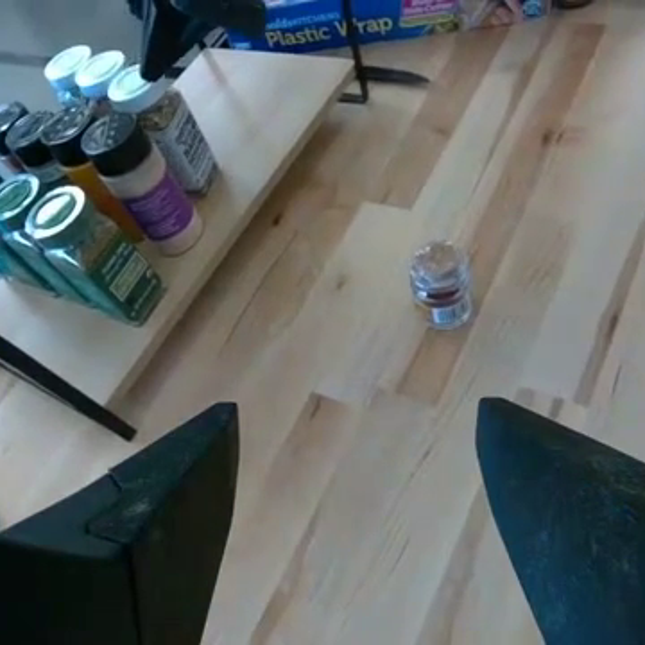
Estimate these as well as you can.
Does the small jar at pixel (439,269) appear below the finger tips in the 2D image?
no
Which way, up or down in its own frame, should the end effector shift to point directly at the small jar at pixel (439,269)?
down
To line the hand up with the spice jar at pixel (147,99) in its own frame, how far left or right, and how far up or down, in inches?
left by 4.9 in and up by 2.7 in
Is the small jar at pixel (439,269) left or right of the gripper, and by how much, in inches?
right by 3.2 in
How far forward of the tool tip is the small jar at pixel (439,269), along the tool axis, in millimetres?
271 mm
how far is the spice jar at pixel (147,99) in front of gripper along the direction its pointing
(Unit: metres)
0.369 m
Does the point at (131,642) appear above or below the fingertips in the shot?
below
